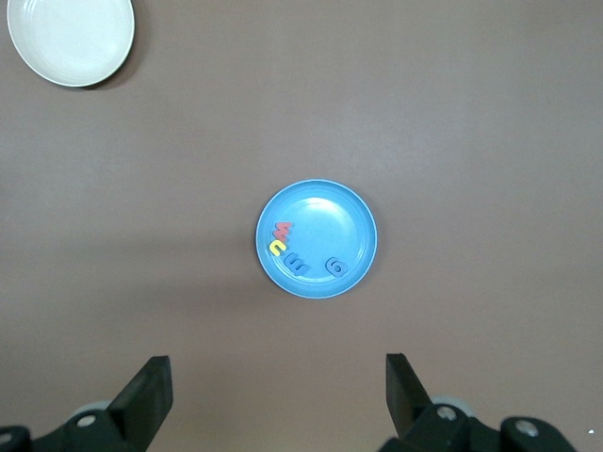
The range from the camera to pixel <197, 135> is 0.60 m.
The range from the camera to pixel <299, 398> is 0.65 m.
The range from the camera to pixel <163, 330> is 0.64 m.
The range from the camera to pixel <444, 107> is 0.59 m.
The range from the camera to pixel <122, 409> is 0.11 m.
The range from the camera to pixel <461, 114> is 0.59 m.
